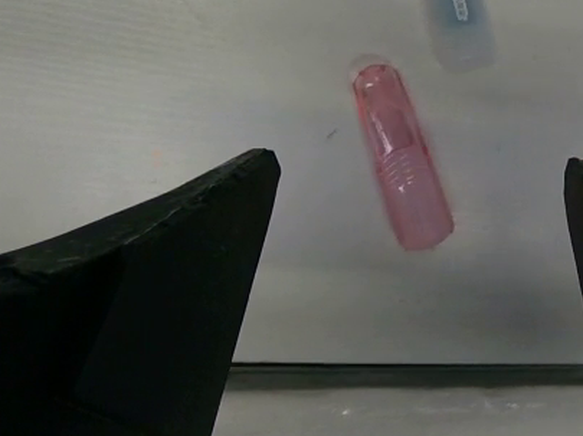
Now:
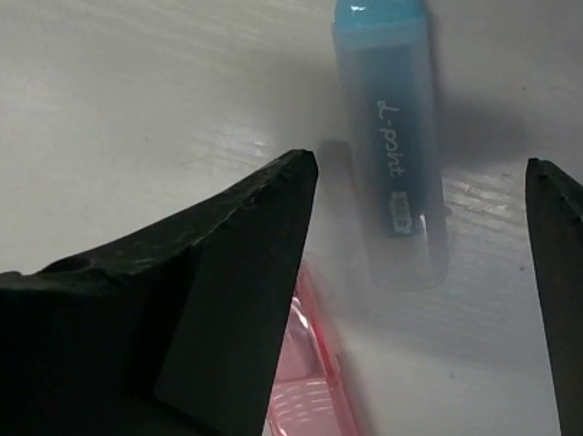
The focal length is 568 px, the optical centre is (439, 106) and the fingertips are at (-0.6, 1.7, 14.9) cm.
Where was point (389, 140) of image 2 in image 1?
out of view
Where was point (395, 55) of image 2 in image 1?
out of view
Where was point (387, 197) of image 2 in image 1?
out of view
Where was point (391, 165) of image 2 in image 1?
out of view
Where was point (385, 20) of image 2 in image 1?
out of view
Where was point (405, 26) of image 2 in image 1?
out of view
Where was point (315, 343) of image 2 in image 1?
[409, 120]
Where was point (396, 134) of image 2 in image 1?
out of view
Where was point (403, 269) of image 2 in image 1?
[463, 50]
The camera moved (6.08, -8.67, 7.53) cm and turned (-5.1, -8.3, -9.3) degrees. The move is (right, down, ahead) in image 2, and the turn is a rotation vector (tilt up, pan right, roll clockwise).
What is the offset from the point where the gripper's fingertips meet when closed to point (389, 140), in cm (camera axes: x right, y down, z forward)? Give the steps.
Match in image 1: out of view, so can't triangulate
Estimated depth ≈ 14.6 cm
Right of the camera = (x - centre x) × depth / focal length = (389 - 439) × 14.6 / 568 = -1.3 cm
Down from the camera = (y - centre y) × depth / focal length = (140 - 106) × 14.6 / 568 = 0.9 cm
From the fingertips = (right, down, depth) - fingertips = (-1.3, 0.9, 14.6) - (-0.6, 1.7, 14.9) = (-0.7, -0.8, -0.3) cm
Would the fingertips close on that exact spot? yes
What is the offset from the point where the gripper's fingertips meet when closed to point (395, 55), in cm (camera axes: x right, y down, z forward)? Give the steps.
Match in image 1: out of view, so can't triangulate
Estimated depth ≈ 14.1 cm
Right of the camera = (x - centre x) × depth / focal length = (395 - 439) × 14.1 / 568 = -1.1 cm
Down from the camera = (y - centre y) × depth / focal length = (55 - 106) × 14.1 / 568 = -1.3 cm
From the fingertips = (right, down, depth) - fingertips = (-1.1, -1.3, 14.1) - (-0.6, 1.7, 14.9) = (-0.5, -3.0, -0.8) cm
Would the fingertips close on that exact spot? no
